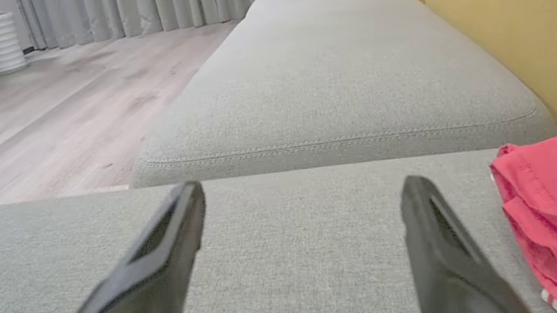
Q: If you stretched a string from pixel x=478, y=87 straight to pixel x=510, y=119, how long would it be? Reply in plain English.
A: Approximately 7.4 centimeters.
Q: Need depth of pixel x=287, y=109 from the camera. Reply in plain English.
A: Its depth is about 65.1 centimeters.
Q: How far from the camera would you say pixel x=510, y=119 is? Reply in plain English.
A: It's roughly 57.4 centimeters from the lens.
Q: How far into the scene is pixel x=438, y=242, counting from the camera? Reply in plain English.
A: About 8.8 centimeters.
